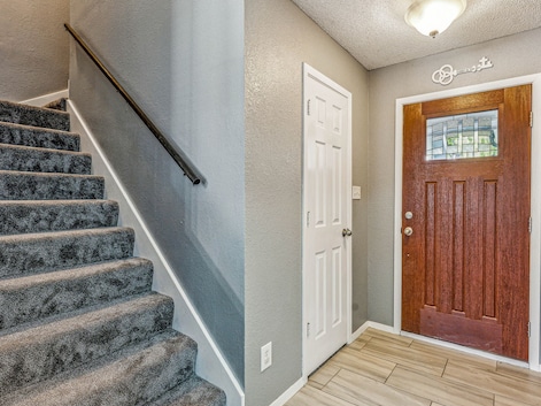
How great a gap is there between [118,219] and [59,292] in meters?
0.74

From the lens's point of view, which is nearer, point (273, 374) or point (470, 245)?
point (273, 374)

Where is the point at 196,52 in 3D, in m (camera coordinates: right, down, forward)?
(-0.40, -0.84, 1.83)

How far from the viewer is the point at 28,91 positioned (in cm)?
336

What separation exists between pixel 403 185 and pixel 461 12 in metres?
1.27

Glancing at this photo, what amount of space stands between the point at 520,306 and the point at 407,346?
2.81 ft

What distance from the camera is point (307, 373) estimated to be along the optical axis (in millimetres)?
2041

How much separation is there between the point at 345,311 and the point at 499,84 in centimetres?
202

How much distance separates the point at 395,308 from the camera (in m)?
2.65

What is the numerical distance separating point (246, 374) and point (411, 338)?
1629 mm

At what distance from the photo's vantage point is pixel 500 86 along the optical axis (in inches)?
86.2

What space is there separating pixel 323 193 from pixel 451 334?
59.6 inches

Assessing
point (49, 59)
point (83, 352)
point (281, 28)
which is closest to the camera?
point (83, 352)

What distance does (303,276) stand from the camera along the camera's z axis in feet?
6.59

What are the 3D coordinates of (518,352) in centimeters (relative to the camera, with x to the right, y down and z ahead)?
(175, 105, 210)

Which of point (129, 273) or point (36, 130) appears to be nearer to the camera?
point (129, 273)

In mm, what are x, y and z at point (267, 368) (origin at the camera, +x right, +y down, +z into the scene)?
(-13, 907, 1736)

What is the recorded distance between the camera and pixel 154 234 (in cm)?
212

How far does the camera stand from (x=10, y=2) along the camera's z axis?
3.17 m

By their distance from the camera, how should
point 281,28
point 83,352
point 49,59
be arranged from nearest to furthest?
point 83,352
point 281,28
point 49,59

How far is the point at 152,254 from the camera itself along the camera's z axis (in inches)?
82.2

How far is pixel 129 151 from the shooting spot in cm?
229
